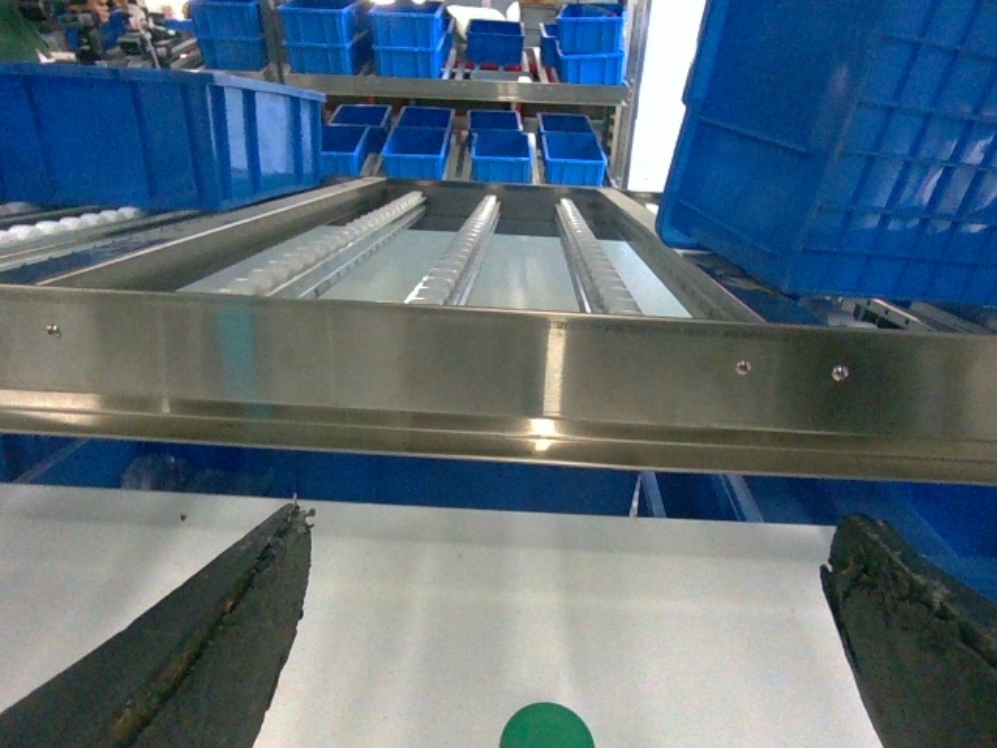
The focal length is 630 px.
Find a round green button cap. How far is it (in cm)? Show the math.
Location: (546, 726)
Opposite edges: (507, 724), (584, 724)
Span in pixels = 584 - 507 = 77 px
True span ≈ 3.2 cm
Depth = focal length * true span / span in pixels = 630 * 3.2 / 77 = 26.2 cm
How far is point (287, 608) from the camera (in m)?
0.093
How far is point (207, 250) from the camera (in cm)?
58.9
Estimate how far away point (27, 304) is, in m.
0.361
